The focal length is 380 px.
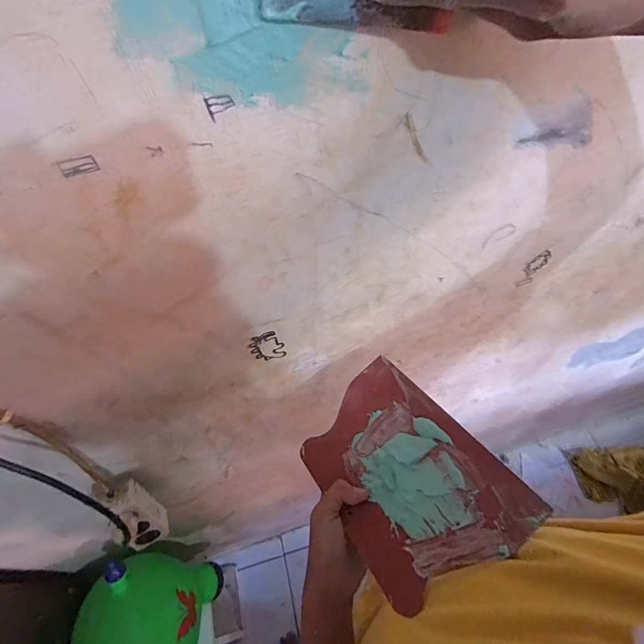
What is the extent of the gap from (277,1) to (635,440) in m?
1.786

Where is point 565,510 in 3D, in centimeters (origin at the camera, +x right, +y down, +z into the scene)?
(87.9, 68.0, 138.8)

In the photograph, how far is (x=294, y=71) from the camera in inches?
8.39

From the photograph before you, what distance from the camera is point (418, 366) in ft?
1.911

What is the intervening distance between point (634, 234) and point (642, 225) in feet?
0.041

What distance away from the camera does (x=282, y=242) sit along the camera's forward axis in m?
0.308

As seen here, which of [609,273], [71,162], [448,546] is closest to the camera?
[71,162]

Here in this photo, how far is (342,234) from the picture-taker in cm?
32.0

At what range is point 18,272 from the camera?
265 millimetres

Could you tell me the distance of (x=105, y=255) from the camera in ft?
0.885

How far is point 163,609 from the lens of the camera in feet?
2.569

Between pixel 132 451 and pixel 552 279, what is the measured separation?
61.3cm

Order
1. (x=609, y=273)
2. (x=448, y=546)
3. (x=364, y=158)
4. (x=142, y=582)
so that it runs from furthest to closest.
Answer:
(x=142, y=582) > (x=609, y=273) > (x=448, y=546) > (x=364, y=158)

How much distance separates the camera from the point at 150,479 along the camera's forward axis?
58.7cm

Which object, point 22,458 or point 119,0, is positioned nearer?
point 119,0

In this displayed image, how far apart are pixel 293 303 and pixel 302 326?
0.041 m

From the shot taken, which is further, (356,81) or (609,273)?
(609,273)

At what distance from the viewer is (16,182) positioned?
0.222 m

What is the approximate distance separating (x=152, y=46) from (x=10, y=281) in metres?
0.192

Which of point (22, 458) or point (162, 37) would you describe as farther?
point (22, 458)

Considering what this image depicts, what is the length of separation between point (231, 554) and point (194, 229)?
1324mm

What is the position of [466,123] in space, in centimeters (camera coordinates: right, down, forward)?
(10.6, -14.5, 27.5)

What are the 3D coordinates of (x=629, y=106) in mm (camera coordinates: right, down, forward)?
(251, -176, 307)
